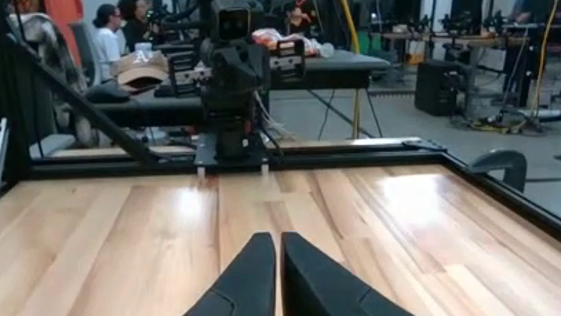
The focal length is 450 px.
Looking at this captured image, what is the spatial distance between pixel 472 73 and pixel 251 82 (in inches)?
195.49

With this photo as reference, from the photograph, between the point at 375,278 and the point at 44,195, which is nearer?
the point at 375,278

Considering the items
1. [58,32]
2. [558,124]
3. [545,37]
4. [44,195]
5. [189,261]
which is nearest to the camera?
[189,261]

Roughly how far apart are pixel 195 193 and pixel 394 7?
17.318 ft

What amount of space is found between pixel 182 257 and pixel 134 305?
95 mm

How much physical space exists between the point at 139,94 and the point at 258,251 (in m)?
1.09

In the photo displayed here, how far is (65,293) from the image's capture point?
40.1cm

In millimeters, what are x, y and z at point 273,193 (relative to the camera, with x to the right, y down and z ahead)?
(-12, 53, 659)

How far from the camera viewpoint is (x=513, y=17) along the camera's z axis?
14.921ft

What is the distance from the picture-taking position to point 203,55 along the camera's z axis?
1.949ft

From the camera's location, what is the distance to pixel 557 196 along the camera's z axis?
3060 mm

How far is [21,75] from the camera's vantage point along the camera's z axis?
66.4 cm

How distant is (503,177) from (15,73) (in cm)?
76.7

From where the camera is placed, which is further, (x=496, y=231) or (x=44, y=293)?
(x=496, y=231)

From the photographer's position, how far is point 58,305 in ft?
1.25

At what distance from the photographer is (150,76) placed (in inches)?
51.31

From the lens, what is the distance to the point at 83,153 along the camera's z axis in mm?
794

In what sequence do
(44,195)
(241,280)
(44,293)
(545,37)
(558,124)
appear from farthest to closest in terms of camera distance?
(558,124) > (545,37) > (44,195) > (44,293) > (241,280)

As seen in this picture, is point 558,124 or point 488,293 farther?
point 558,124

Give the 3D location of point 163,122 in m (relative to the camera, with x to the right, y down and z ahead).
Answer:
(-0.273, -0.083, 1.024)

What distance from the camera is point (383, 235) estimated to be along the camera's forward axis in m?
0.54

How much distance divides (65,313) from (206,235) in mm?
188

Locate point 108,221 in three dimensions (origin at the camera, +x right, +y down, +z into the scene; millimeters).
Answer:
(-223, 82, 557)
